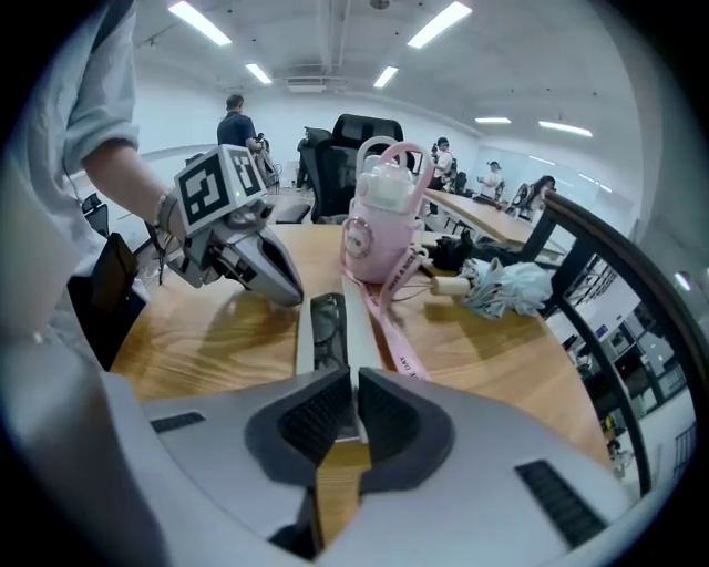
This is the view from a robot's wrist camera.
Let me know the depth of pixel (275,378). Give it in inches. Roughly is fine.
About 6 inches.

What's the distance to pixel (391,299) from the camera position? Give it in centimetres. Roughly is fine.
Roughly 23 centimetres.

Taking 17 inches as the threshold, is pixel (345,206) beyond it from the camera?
yep

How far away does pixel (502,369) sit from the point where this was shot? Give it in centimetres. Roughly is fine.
About 17 centimetres.

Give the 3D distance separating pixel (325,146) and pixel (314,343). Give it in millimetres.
I'd say 932 millimetres.

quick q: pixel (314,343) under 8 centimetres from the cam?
nope

